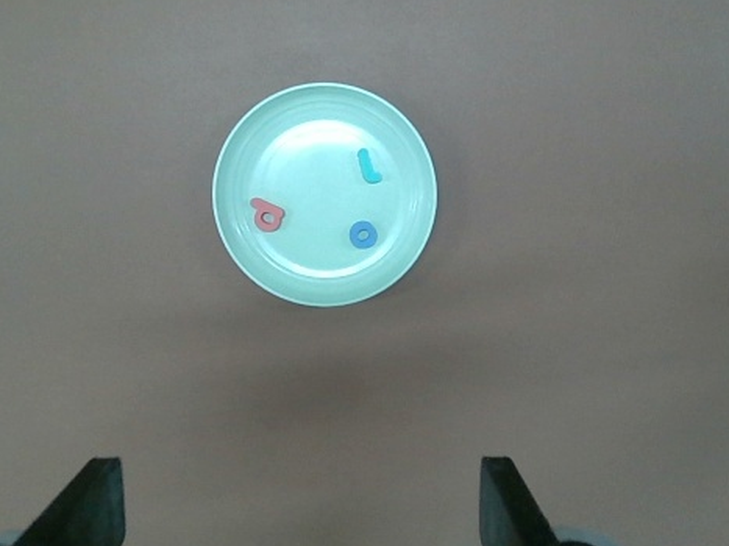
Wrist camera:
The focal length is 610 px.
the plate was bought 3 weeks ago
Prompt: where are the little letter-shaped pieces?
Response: they're on the plate.

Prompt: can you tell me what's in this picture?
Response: a round pale green plate holding three small colored letter-like pieces sits on a plain brownish-grey surface, with two dark gripper fingers at the bottom edge.

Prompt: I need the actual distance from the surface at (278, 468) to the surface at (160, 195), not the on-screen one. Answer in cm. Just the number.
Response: 28.7

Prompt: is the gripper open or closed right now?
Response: it's open

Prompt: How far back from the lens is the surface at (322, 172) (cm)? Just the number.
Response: 54.4

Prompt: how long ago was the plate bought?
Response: 3 weeks ago

